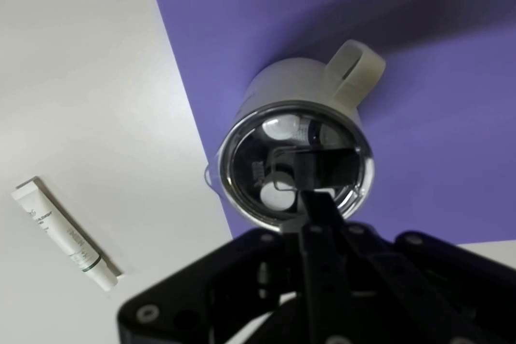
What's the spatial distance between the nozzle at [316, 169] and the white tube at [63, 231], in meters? 0.290
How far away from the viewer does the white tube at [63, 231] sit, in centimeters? 36.4
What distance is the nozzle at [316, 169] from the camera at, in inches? 7.8
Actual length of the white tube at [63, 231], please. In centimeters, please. 14.2
